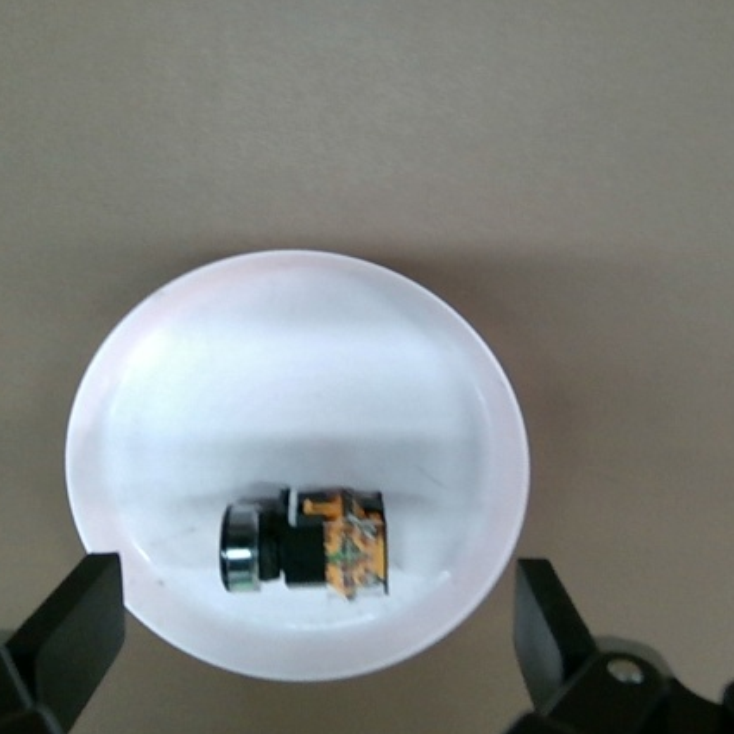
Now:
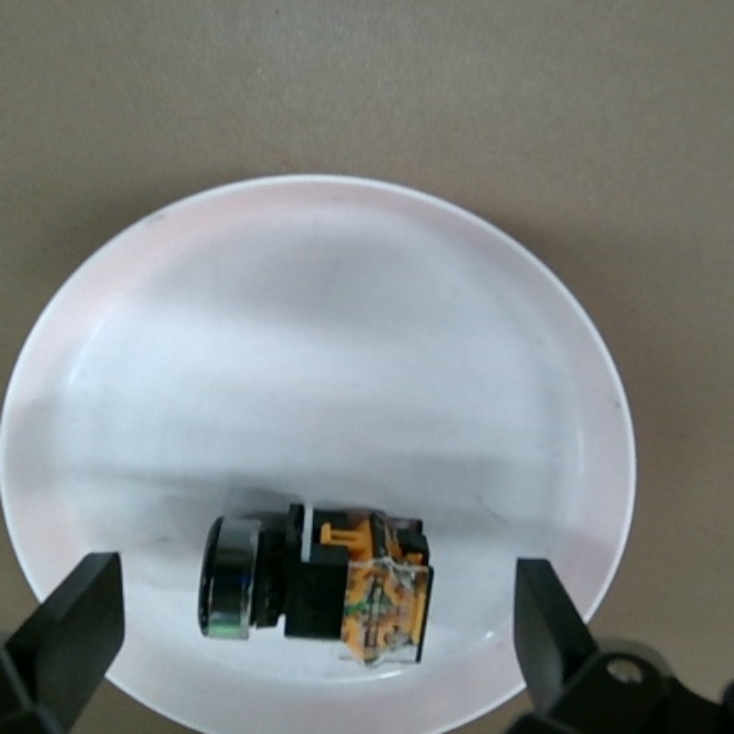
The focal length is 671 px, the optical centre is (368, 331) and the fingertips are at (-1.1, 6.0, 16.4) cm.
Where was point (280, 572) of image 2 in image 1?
[276, 536]
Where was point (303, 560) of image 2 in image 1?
[291, 525]
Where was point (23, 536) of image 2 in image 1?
[88, 531]
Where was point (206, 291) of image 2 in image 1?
[201, 342]
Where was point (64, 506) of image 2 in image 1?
[115, 508]
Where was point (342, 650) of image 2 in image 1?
[329, 590]
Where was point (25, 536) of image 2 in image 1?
[89, 531]
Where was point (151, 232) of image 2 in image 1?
[156, 305]
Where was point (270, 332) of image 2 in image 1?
[251, 366]
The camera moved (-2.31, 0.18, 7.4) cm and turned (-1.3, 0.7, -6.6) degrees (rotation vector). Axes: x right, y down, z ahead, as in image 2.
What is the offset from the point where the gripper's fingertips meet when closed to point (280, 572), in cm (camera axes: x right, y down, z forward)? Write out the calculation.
In image 1: (276, 536)
Lens distortion: small
With the camera's turn undone = (276, 536) rotated by (1.3, -0.7, 6.6) degrees = (246, 508)
Shift in y = 508 - 572 = -64 px
Pixels from centre = 508 - 331 = 177 px
Depth = (focal length · move down - pixels from centre · move ahead) / shift = (671 · 0.18 - 177 · 7.4) / (-64) = (120.78 - 1309.8) / (-64) = -1189.02 / (-64) = 18.6 cm
Right of the camera = (x - centre x) · depth / focal length = (280 - 368) · 18.6 / 671 = -2.4 cm
Down from the camera = (y - centre y) · depth / focal length = (572 - 331) · 18.6 / 671 = 6.7 cm
Offset = (right, down, depth) - fingertips = (-2.4, 6.7, 18.6) - (-1.1, 6.0, 16.4) = (-1.3, 0.7, 2.2) cm
Between the fingers? no
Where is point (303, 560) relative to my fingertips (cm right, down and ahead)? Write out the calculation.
In image 1: (291, 525)
Lens distortion: small
With the camera's turn undone = (291, 525) rotated by (1.3, -0.7, 6.6) degrees = (262, 498)
Shift in y = 498 - 560 = -62 px
Pixels from centre = 498 - 331 = 167 px
Depth = (focal length · move down - pixels from centre · move ahead) / shift = (671 · 0.18 - 167 · 7.4) / (-62) = (120.78 - 1235.8) / (-62) = -1115.02 / (-62) = 18.0 cm
Right of the camera = (x - centre x) · depth / focal length = (303 - 368) · 18.0 / 671 = -1.7 cm
Down from the camera = (y - centre y) · depth / focal length = (560 - 331) · 18.0 / 671 = 6.1 cm
Offset = (right, down, depth) - fingertips = (-1.7, 6.1, 18.0) - (-1.1, 6.0, 16.4) = (-0.6, 0.1, 1.6) cm
Between the fingers? no
